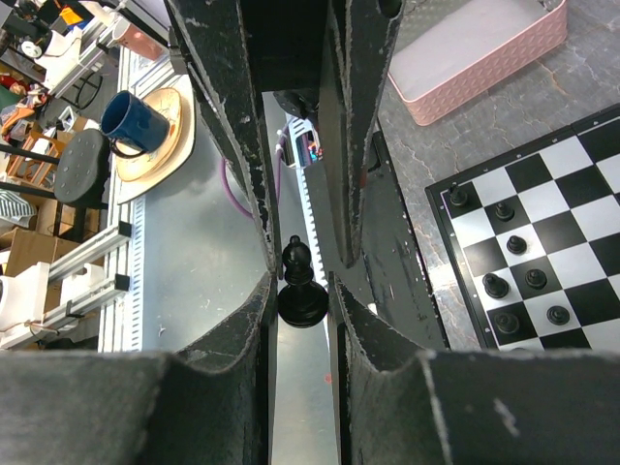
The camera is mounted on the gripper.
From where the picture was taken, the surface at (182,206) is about 25.9 inches away.
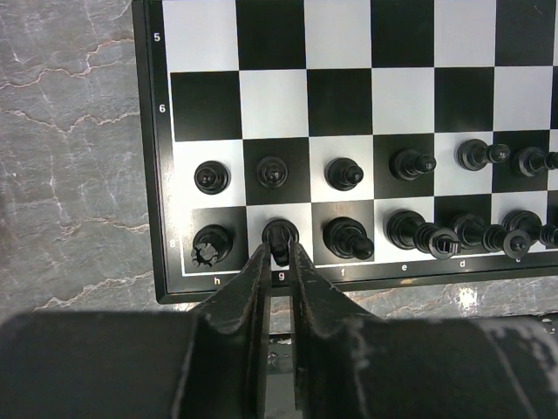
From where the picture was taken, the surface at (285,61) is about 6.3 inches away.
